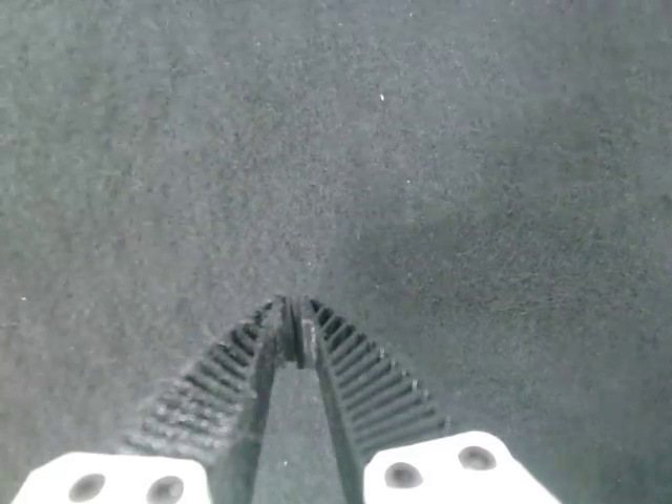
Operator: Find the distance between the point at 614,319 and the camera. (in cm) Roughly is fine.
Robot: Around 15 cm.
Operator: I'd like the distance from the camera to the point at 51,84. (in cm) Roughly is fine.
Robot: The camera is 16 cm from the point at 51,84.
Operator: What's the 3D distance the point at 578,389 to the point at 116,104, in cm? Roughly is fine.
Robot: approx 18 cm
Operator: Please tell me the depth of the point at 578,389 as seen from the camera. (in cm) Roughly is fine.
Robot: Its depth is about 15 cm.
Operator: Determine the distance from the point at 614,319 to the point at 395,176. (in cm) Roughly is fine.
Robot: Roughly 8 cm in a straight line.
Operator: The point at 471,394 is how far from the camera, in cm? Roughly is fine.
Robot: Roughly 15 cm from the viewpoint.
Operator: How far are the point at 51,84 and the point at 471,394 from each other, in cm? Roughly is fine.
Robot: The distance is about 17 cm.
